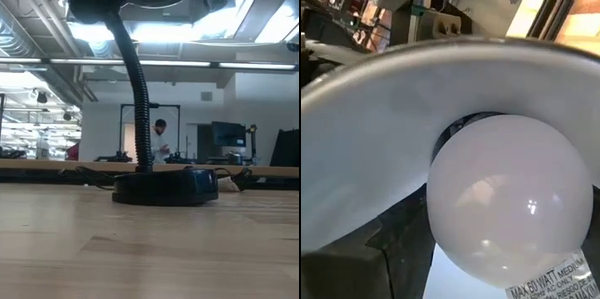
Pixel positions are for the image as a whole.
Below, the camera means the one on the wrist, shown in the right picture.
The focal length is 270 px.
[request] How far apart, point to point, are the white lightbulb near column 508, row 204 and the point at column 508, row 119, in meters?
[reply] It's about 0.026 meters.
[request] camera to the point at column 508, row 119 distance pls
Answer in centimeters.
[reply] It's roughly 8.1 centimeters from the lens.
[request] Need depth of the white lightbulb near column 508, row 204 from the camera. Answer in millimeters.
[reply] 72 millimeters.
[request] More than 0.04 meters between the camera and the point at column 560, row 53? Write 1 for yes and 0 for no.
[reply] 1
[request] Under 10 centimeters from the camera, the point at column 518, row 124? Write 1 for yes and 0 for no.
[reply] 1
